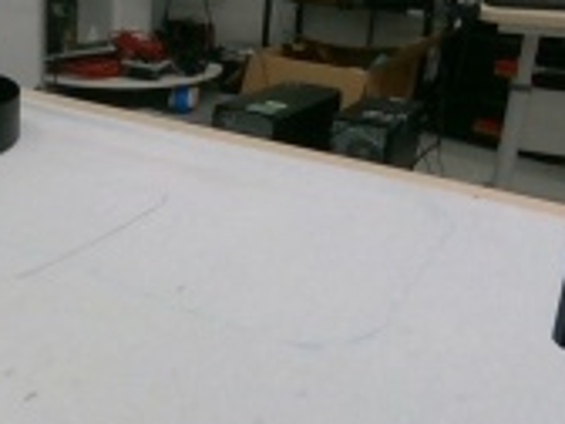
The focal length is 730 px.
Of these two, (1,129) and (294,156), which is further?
(294,156)

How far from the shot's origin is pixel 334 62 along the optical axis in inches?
105.87

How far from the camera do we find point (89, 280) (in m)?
0.291

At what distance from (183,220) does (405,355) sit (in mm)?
135

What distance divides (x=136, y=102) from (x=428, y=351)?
9.333ft

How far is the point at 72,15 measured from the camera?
2.971 metres

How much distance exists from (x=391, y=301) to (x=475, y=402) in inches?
2.52

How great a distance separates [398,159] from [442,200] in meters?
1.455

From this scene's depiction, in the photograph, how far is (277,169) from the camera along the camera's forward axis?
1.446ft

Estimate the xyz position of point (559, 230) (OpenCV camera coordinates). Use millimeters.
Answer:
(134, 8, 398)

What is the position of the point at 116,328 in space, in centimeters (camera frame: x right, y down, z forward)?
(-6.0, 4.2, 26.2)

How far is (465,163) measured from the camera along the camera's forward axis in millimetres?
2569

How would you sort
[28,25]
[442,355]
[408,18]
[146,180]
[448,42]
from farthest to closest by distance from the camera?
[408,18] → [448,42] → [28,25] → [146,180] → [442,355]

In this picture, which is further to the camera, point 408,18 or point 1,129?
point 408,18

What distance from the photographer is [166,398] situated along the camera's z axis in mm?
228

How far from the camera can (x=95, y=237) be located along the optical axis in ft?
1.081

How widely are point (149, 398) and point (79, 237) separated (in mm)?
122

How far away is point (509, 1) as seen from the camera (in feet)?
4.719

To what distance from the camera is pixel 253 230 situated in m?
0.357

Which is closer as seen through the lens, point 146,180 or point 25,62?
point 146,180

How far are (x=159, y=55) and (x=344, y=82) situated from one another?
3.185 feet

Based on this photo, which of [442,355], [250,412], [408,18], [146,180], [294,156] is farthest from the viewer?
[408,18]

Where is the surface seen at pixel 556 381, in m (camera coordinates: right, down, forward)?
(0.088, 0.056, 0.266)
